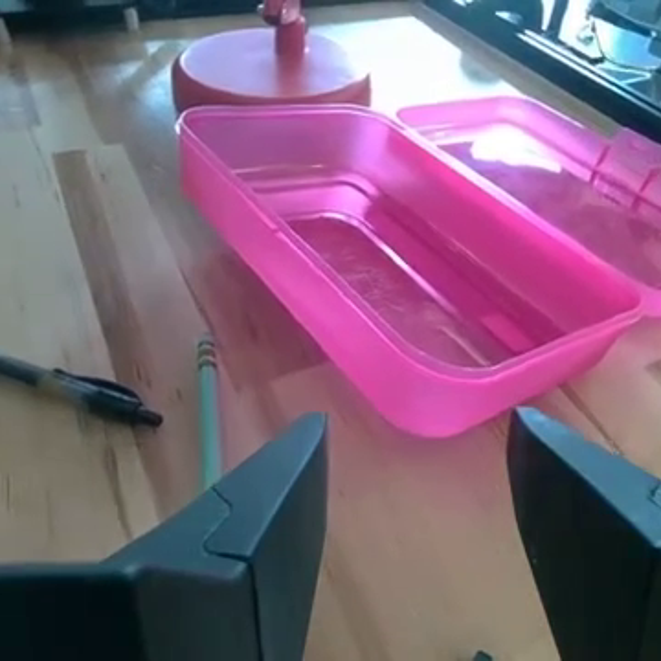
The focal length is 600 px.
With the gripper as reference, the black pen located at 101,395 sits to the left.
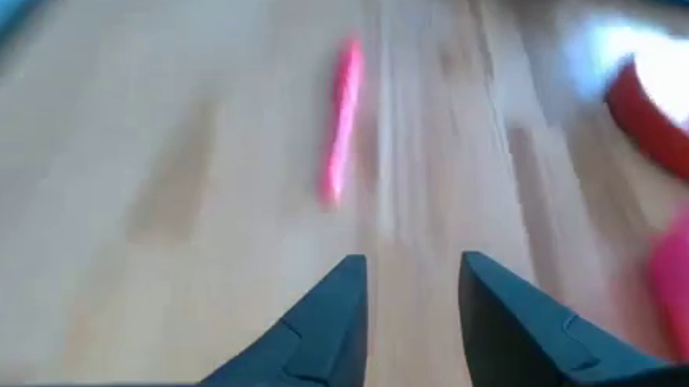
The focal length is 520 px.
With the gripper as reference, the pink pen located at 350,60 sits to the left.
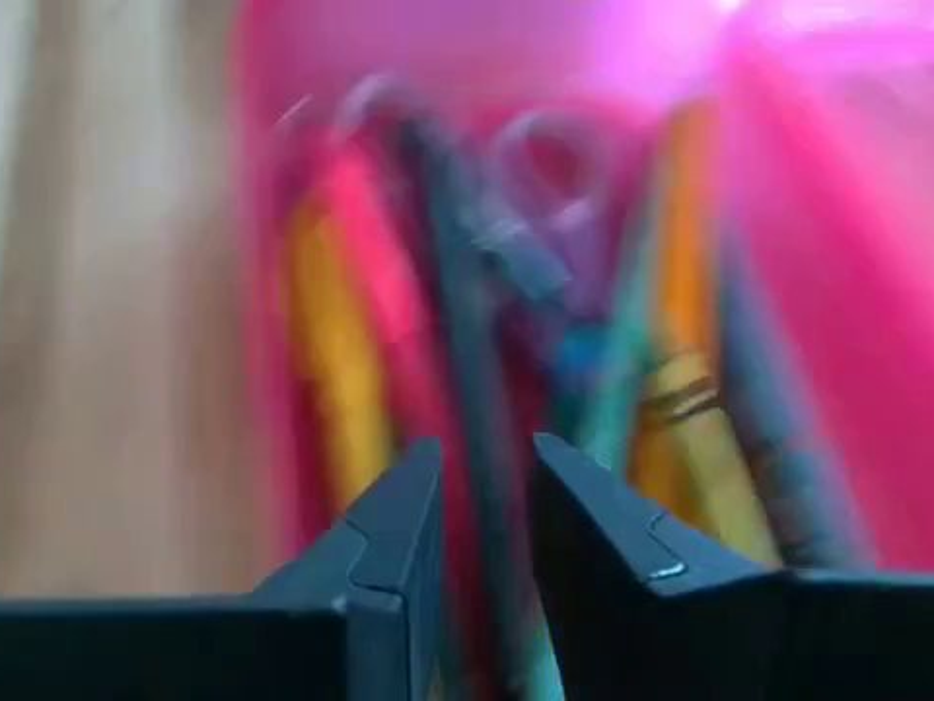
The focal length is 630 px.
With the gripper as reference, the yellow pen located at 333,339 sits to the left.
